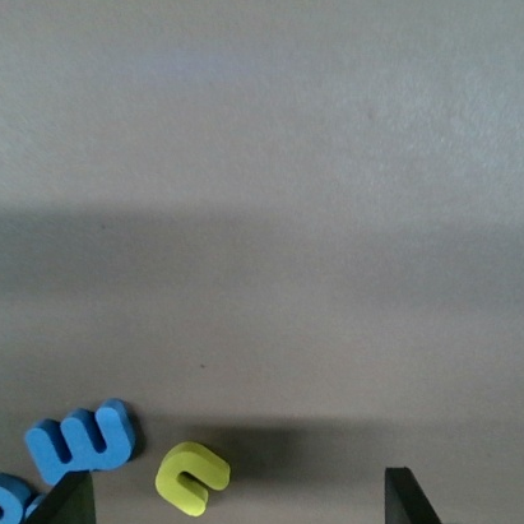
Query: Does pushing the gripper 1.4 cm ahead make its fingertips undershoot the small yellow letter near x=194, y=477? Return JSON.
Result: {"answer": true}
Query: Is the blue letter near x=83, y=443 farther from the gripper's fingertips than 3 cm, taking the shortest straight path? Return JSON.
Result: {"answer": true}
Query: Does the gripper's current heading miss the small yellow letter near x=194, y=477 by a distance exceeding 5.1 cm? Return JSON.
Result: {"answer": false}
